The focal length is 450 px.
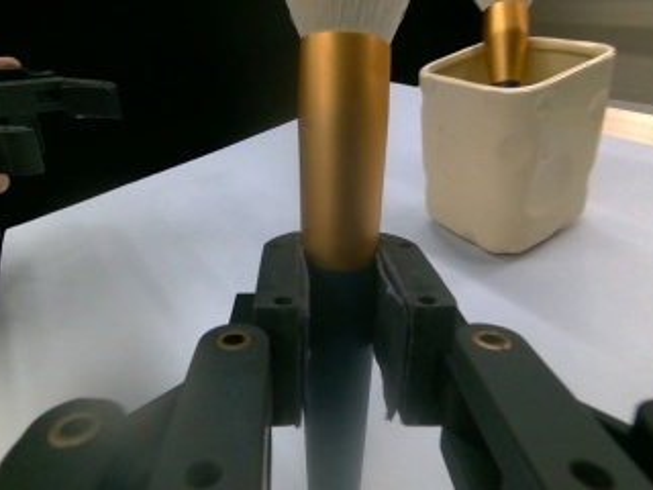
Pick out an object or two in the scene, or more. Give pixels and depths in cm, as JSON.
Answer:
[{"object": "gold ferrule", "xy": [341, 143], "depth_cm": 7.7}]

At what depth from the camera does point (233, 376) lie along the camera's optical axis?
0.055 metres

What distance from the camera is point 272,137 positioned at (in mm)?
518

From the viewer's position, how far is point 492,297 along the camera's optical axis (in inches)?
10.26

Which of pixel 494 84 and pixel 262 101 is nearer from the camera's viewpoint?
pixel 494 84

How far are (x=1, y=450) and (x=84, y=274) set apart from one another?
0.153m

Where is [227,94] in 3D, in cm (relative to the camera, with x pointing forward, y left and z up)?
(81.9, 18.6, 28.1)

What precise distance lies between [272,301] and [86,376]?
249 millimetres

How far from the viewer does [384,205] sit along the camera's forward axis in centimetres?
35.9

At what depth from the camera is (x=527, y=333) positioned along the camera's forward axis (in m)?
0.236

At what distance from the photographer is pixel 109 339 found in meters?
0.285

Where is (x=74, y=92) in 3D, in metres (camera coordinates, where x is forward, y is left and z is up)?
(0.286, 0.169, 0.102)

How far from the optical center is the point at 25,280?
36.2cm

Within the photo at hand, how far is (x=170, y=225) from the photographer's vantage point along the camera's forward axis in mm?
393

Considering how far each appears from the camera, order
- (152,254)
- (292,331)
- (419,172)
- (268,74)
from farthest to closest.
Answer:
(268,74)
(419,172)
(152,254)
(292,331)

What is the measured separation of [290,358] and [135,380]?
0.727 ft

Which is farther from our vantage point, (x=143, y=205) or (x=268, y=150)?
(x=268, y=150)

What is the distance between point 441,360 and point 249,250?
0.282 meters
